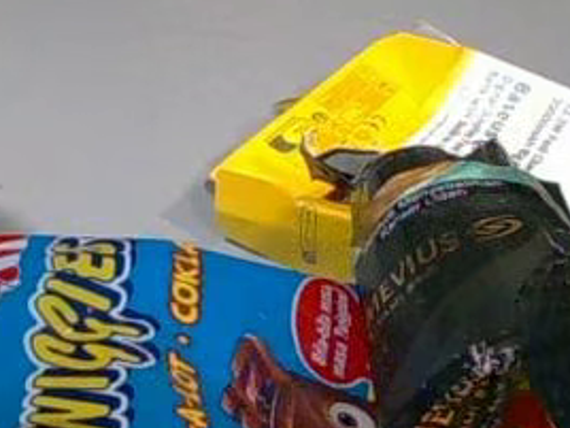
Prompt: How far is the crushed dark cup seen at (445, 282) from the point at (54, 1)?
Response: 327 millimetres.

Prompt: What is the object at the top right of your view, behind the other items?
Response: It is a yellow and white box with printed text on it.

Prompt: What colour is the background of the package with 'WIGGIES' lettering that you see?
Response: The background of that package is blue.

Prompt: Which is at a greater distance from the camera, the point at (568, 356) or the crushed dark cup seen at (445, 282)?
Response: The crushed dark cup seen at (445, 282).

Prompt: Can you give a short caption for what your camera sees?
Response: Assorted packaging lies piled together on a plain grey surface.

